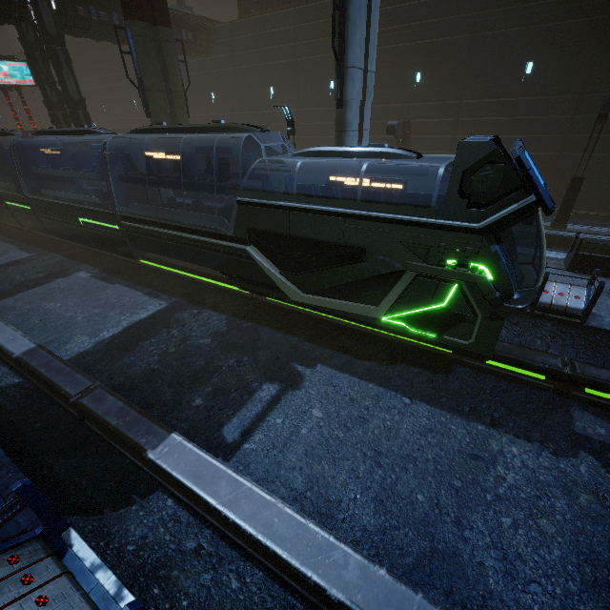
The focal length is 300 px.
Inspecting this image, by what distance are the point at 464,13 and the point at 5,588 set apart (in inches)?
1072

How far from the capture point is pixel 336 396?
316 inches

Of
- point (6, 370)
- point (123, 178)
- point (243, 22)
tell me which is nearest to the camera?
point (6, 370)

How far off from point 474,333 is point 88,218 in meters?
16.1

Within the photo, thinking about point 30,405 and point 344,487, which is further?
point 30,405

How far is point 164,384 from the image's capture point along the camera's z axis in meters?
8.55

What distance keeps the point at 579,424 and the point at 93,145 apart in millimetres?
21564

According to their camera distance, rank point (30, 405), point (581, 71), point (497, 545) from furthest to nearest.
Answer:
point (581, 71) → point (30, 405) → point (497, 545)

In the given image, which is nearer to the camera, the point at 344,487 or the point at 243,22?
the point at 344,487

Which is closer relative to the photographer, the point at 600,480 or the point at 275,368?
the point at 600,480

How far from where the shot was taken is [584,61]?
52.2 ft

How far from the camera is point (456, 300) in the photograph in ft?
24.0

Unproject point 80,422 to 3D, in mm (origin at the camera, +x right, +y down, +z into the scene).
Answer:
(-5502, 2885, 7477)

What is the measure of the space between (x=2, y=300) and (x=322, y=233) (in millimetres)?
14409

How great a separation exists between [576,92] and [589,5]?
3.65 metres

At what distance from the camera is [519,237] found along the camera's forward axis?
1476 cm

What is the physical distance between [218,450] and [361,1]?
13.3 m

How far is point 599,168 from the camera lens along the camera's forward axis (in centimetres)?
1723

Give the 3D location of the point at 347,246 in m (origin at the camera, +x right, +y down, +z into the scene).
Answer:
(1.08, -1.50, 7.79)

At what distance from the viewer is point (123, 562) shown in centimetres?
445

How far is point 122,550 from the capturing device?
4684 millimetres

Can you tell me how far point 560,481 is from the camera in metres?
6.00

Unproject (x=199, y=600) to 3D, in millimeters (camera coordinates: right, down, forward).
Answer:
(-1495, 4200, 4328)
